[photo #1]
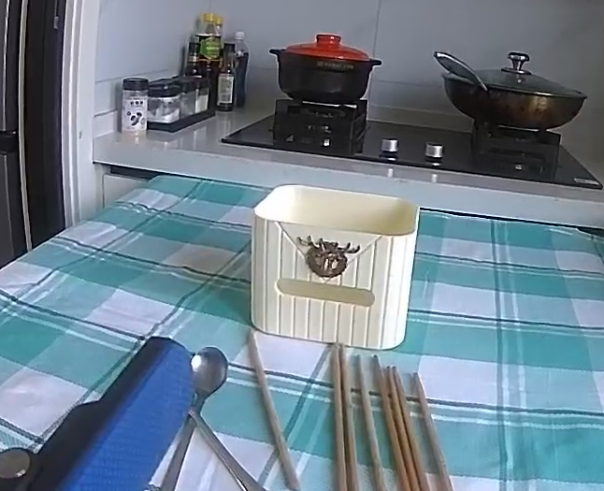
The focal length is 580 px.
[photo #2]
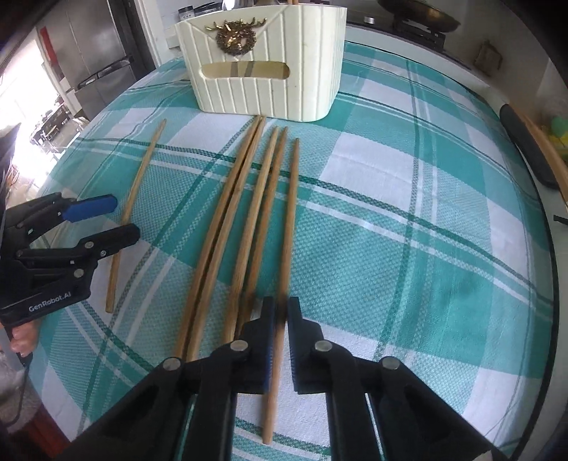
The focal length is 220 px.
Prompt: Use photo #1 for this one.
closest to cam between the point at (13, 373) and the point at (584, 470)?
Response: The point at (584, 470).

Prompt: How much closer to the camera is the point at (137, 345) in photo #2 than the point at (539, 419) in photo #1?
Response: 34.7 centimetres.

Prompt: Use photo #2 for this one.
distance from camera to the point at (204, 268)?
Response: 13.5 centimetres.

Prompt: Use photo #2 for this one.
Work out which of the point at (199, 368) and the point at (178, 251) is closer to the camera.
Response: The point at (199, 368).

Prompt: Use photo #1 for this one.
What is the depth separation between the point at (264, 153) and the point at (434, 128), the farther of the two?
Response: 40.7 centimetres.

